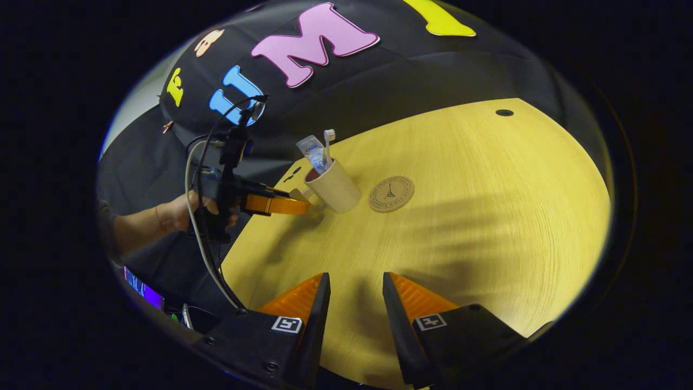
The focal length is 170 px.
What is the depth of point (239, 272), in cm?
43.9
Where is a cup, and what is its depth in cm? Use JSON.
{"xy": [333, 186], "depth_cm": 31.5}
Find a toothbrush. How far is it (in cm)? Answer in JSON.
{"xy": [331, 136], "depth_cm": 26.4}
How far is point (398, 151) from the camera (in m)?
0.395
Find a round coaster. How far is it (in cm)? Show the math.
Location: (393, 191)
Edge pixels: (369, 205), (413, 183)
Size in the image = sqrt((413 - 369)^2 + (205 - 183)^2) = 49 px
True size: about 9.1 cm
Distance = focal length * true size / size in the image = 170 * 9.1 / 49 = 31.6 cm
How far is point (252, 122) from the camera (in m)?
0.626
